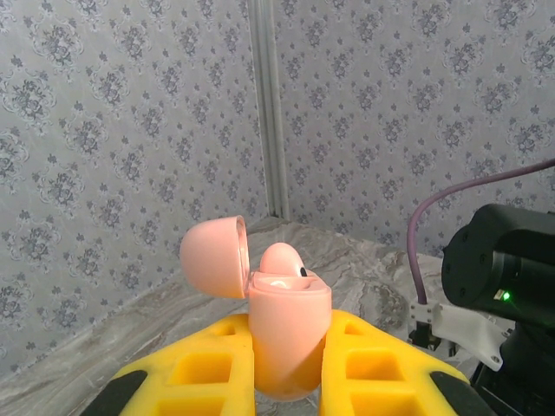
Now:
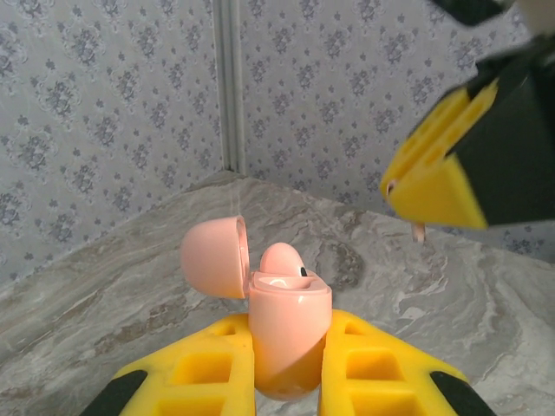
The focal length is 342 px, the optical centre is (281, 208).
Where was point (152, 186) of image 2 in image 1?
hidden
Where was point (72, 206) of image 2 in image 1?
[139, 257]
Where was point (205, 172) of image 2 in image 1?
[252, 220]
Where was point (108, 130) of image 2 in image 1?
[169, 189]
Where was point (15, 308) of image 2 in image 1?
[94, 349]
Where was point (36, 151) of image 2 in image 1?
[112, 211]
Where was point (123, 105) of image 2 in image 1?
[181, 166]
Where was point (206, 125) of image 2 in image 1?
[252, 176]
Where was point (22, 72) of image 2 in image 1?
[104, 148]
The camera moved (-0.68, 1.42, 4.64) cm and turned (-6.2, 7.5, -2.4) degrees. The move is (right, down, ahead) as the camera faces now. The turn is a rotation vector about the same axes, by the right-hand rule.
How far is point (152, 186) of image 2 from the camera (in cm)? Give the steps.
In image 1: hidden, so can't triangulate
Estimated depth: about 69.0 cm
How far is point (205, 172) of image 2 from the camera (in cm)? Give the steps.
In image 1: (252, 220)
Lens distortion: small
With the camera's turn undone = (252, 220) rotated by (6.2, -7.5, 2.4) degrees = (206, 181)
Shift in y = 181 - 172 = 9 px, too small to triangulate
Estimated depth: about 82.0 cm
